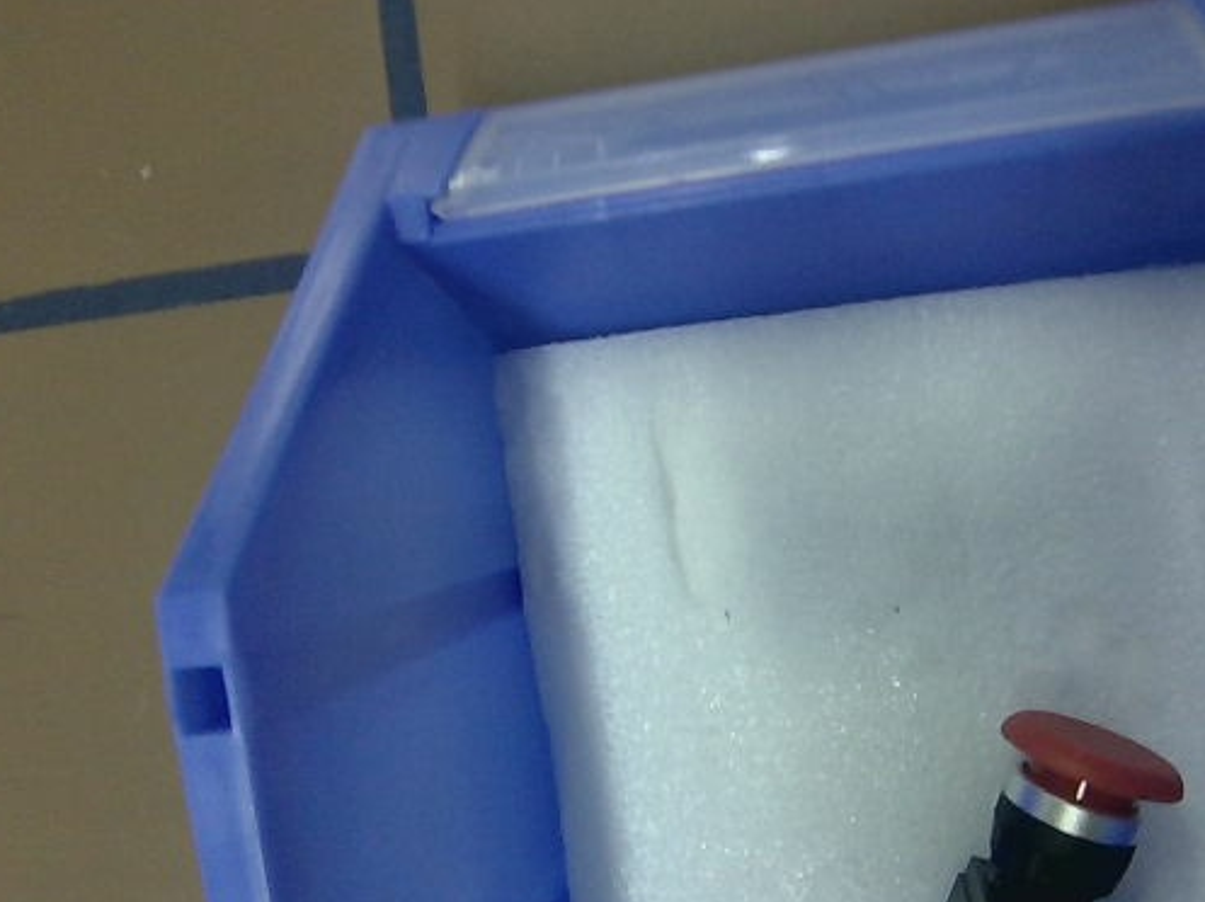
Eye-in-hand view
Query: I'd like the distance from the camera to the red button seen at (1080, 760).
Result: That's 230 millimetres.
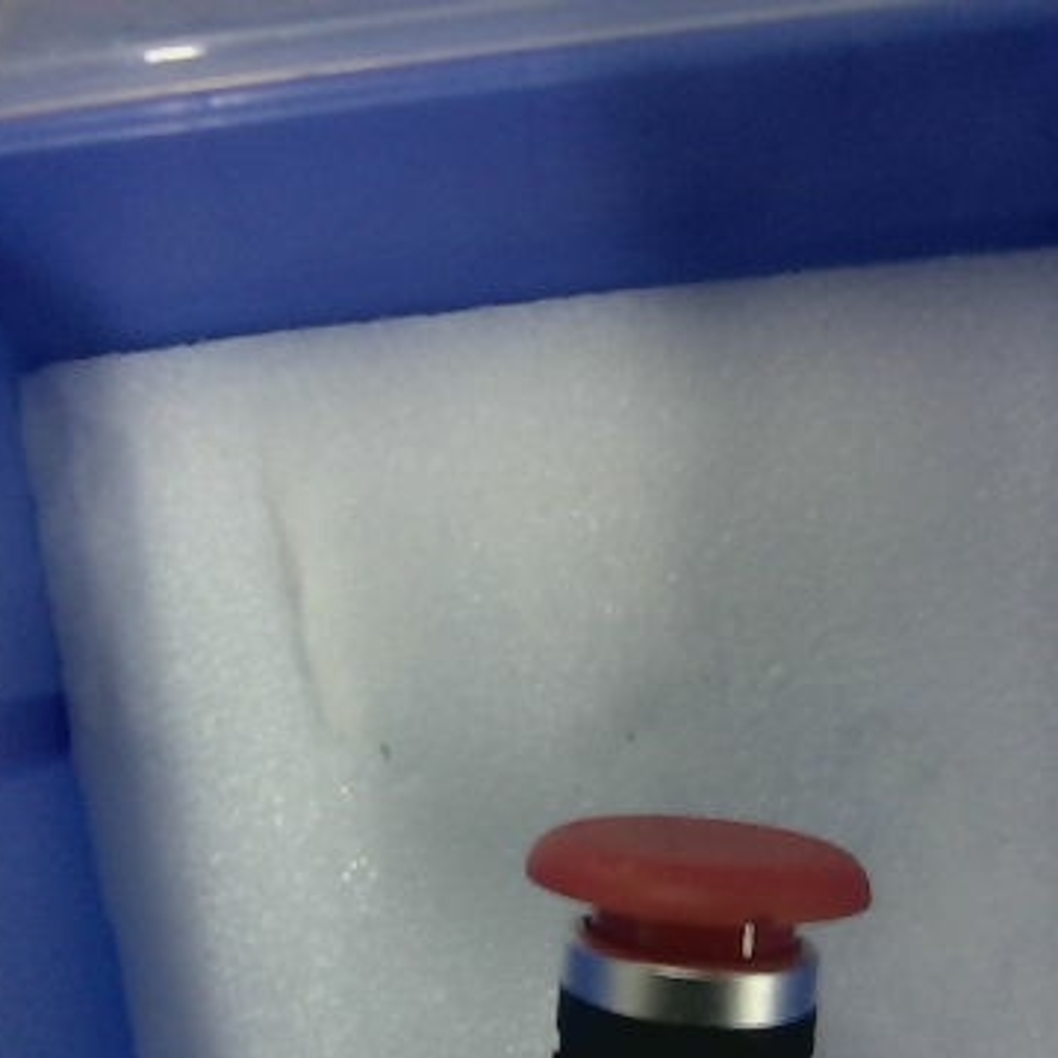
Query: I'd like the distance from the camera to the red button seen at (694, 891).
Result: That's 144 millimetres.
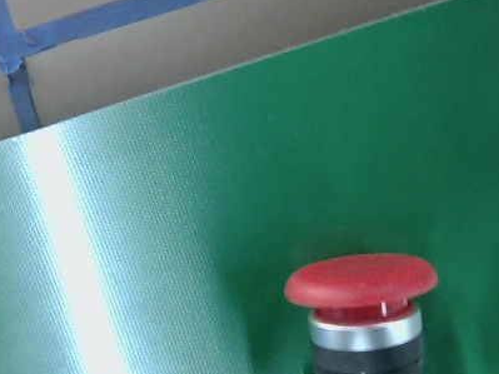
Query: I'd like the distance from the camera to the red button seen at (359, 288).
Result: That's 147 millimetres.
